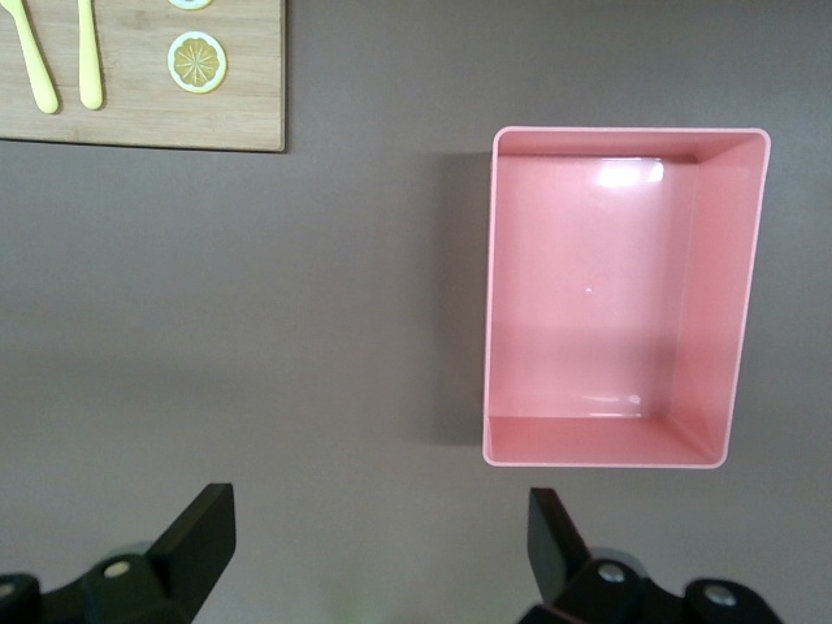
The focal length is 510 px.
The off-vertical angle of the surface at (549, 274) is 90 degrees.
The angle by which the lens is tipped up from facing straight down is 12 degrees.
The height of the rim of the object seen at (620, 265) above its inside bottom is 8.9 cm.
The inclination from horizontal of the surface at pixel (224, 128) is 2 degrees.
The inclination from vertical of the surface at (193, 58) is 90 degrees.
